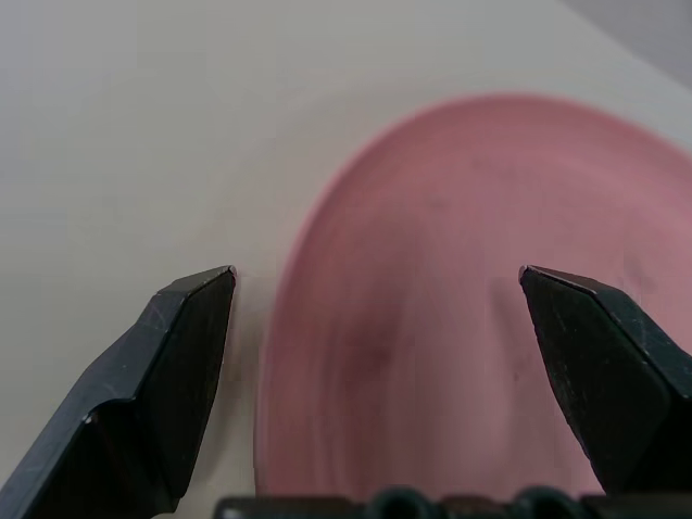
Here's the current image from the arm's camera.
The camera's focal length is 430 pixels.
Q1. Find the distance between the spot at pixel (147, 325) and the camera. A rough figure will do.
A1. Seen from the camera, the spot at pixel (147, 325) lies at a depth of 0.07 m.

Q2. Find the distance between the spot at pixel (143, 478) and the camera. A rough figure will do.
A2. Seen from the camera, the spot at pixel (143, 478) lies at a depth of 0.07 m.

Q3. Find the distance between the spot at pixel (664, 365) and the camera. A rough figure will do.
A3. Seen from the camera, the spot at pixel (664, 365) lies at a depth of 0.06 m.

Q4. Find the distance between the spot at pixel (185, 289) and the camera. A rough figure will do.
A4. Seen from the camera, the spot at pixel (185, 289) lies at a depth of 0.08 m.

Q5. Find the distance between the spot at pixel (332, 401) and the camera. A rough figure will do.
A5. Seen from the camera, the spot at pixel (332, 401) lies at a depth of 0.10 m.

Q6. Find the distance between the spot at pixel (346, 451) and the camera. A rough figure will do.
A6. Seen from the camera, the spot at pixel (346, 451) lies at a depth of 0.10 m.

